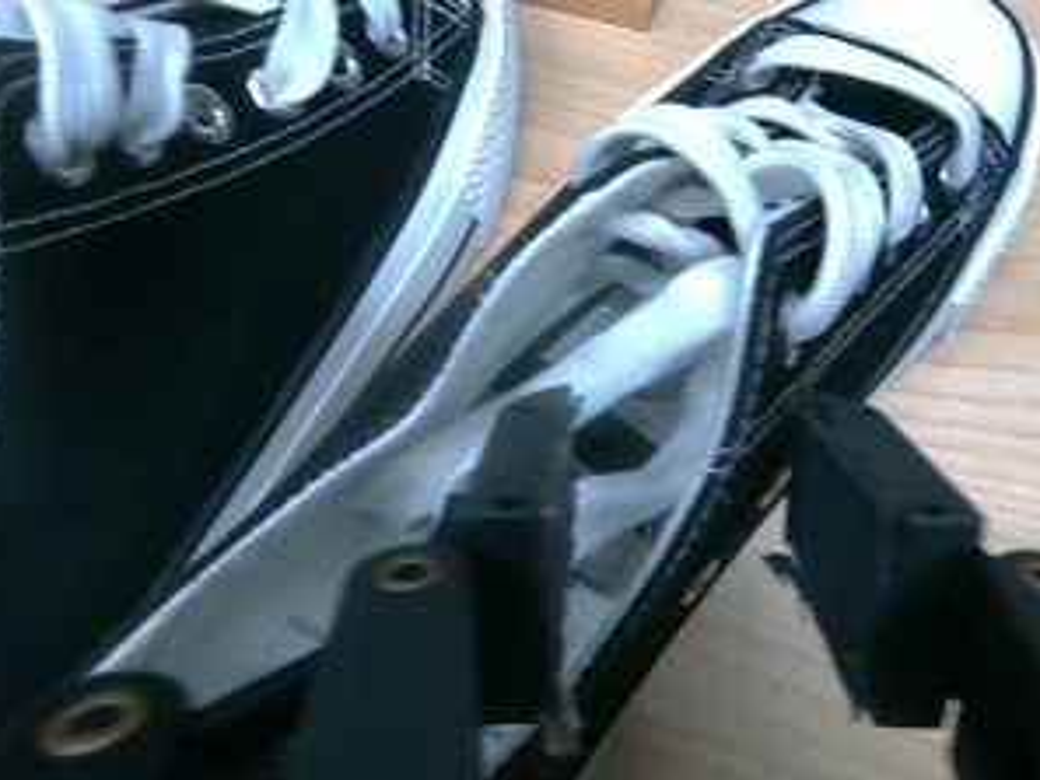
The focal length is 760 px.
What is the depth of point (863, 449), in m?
0.088
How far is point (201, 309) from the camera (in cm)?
12.2
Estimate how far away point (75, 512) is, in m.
0.105
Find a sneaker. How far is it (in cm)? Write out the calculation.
Pixel: (761, 250)
Edge pixels: (481, 276), (750, 531)
Size in pixels = sqrt((750 - 481)**2 + (531 - 276)**2) = 371 px
Physical size ~ 5.2 cm
Depth = focal length * physical size / size in pixels = 760 * 5.2 / 371 = 10.7 cm
